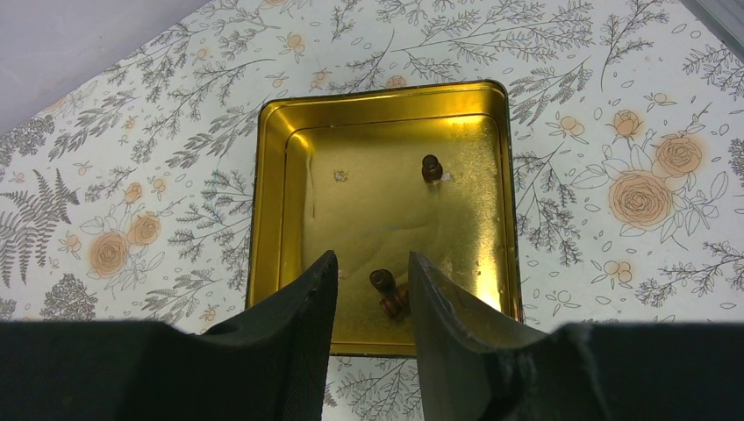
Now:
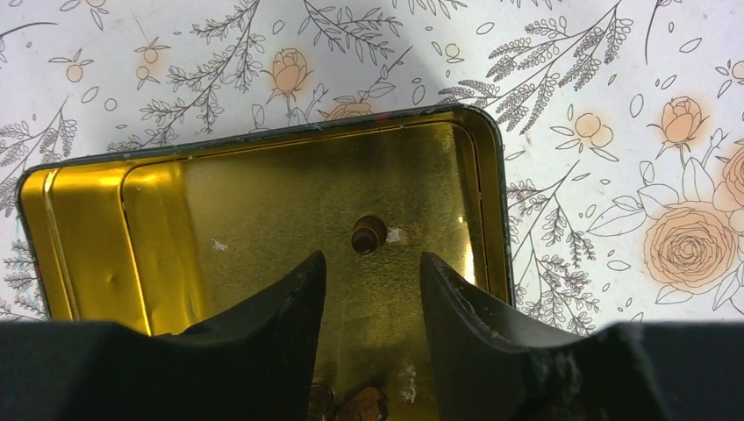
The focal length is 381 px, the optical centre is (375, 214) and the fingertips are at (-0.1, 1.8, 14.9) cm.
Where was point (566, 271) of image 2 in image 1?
[557, 209]
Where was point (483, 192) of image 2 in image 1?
[503, 153]
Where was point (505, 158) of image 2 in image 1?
[517, 137]
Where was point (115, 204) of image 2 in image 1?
[283, 146]
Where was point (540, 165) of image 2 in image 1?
[539, 143]
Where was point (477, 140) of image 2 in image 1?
[500, 125]
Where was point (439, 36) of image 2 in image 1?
[481, 73]
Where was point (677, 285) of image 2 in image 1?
[633, 224]
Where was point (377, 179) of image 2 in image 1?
[438, 144]
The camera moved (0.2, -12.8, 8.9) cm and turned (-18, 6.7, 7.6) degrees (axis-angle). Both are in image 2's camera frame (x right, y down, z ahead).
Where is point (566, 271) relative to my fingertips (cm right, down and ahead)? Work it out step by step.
Same point in image 1: (557, 209)
Lens distortion: small
With the camera's turn undone = (557, 209) rotated by (18, -6.7, -7.6) degrees = (504, 66)
Parallax in y = 66 - 271 = -205 px
Pixels from centre = 66 - 214 = -148 px
Depth = (focal length * move down - pixels from centre * move ahead) / parallax = (381 * (-12.8) - (-148) * 8.9) / (-205) = (-4876.8 - (-1317.2)) / (-205) = -3559.6 / (-205) = 17.4 cm
Right of the camera = (x - centre x) * depth / focal length = (566 - 375) * 17.4 / 381 = 8.7 cm
Down from the camera = (y - centre y) * depth / focal length = (271 - 214) * 17.4 / 381 = 2.6 cm
Offset = (right, down, depth) - fingertips = (8.7, 2.6, 17.4) - (-0.1, 1.8, 14.9) = (8.8, 0.8, 2.5) cm
Between the fingers? no
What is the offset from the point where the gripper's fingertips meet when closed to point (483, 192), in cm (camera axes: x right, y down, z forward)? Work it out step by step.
Same point in image 1: (503, 153)
Lens distortion: small
With the camera's turn undone = (503, 153) rotated by (18, -6.7, -7.6) degrees = (448, 8)
Parallax in y = 8 - 192 = -184 px
Pixels from centre = 8 - 214 = -206 px
Depth = (focal length * move down - pixels from centre * move ahead) / parallax = (381 * (-12.8) - (-206) * 8.9) / (-184) = (-4876.8 - (-1833.4)) / (-184) = -3043.4 / (-184) = 16.5 cm
Right of the camera = (x - centre x) * depth / focal length = (483 - 375) * 16.5 / 381 = 4.7 cm
Down from the camera = (y - centre y) * depth / focal length = (192 - 214) * 16.5 / 381 = -1.0 cm
Offset = (right, down, depth) - fingertips = (4.7, -1.0, 16.5) - (-0.1, 1.8, 14.9) = (4.8, -2.8, 1.6) cm
Between the fingers? no
